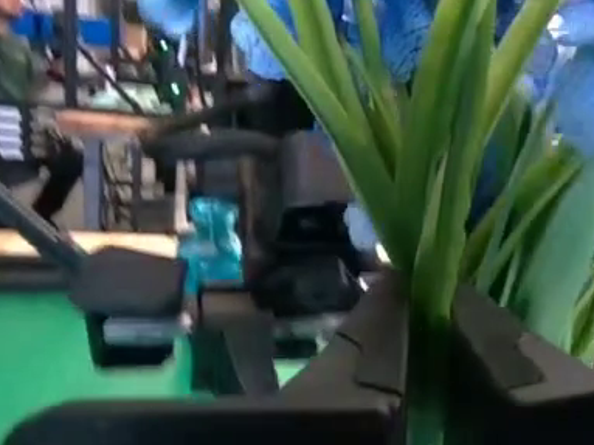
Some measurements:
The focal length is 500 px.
What's the z-distance of the surface at (360, 312) from the camera? In millimeters, please.
83
what is the distance from camera to the surface at (131, 273) minus the distance to the surface at (332, 385)
In millimeters, please.
153
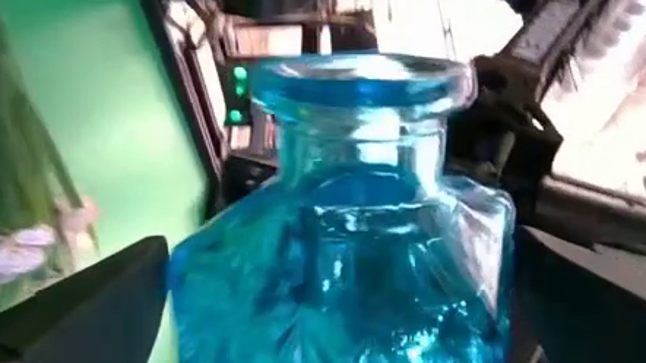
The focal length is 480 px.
What's the z-distance of the surface at (28, 131) from the camera? In millimeters, please.
238
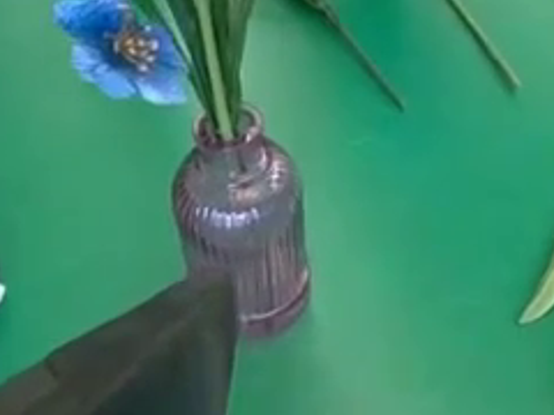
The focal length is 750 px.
What's the z-distance of the surface at (305, 12) from the camera? In millimeters, please.
587
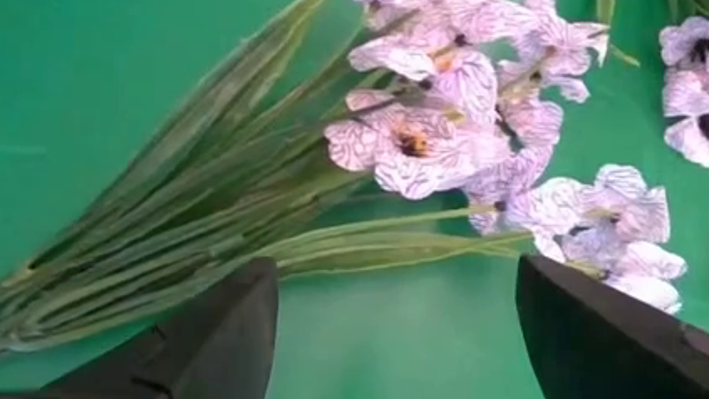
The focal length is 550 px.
What's the z-distance of the surface at (165, 101) from the camera? In millimeters, please.
173
